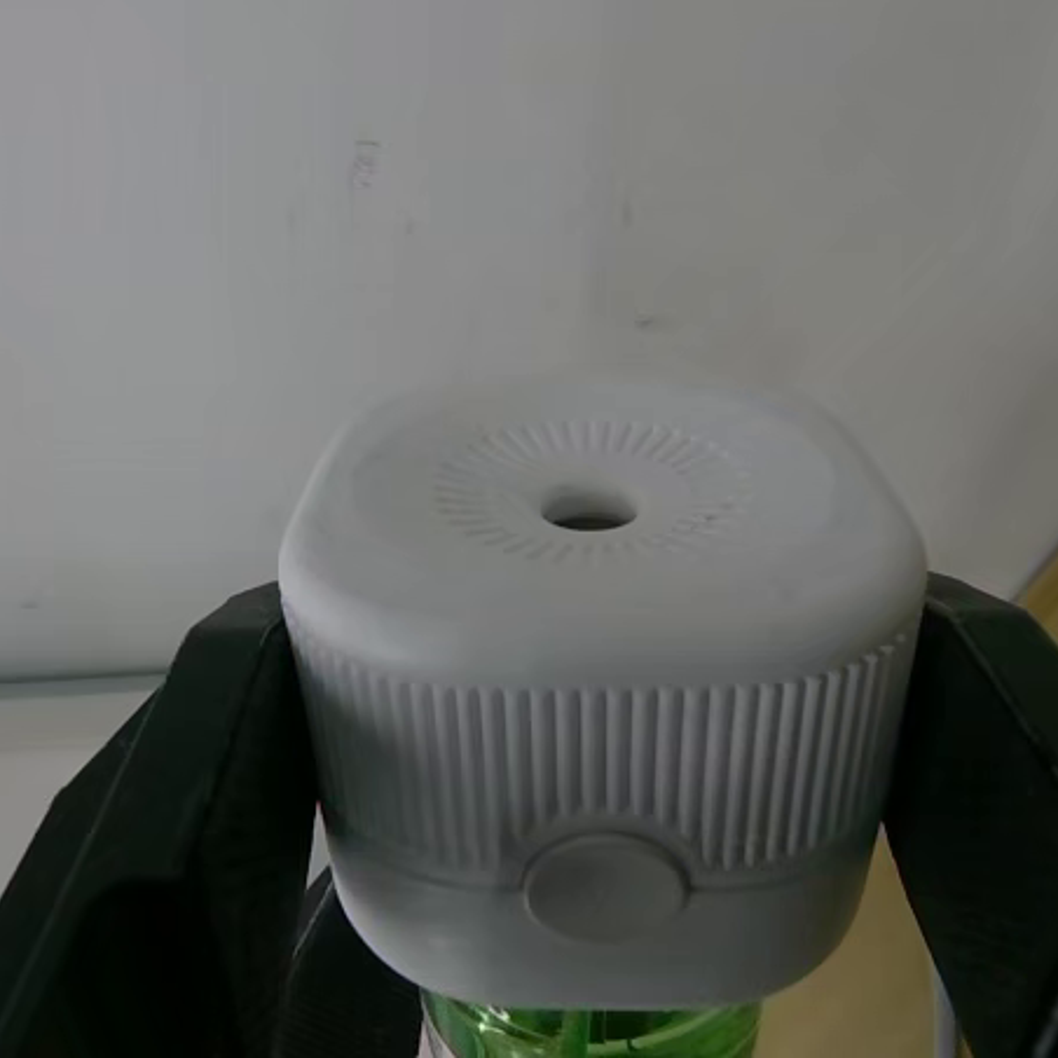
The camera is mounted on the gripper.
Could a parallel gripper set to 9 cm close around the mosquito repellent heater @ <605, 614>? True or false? true
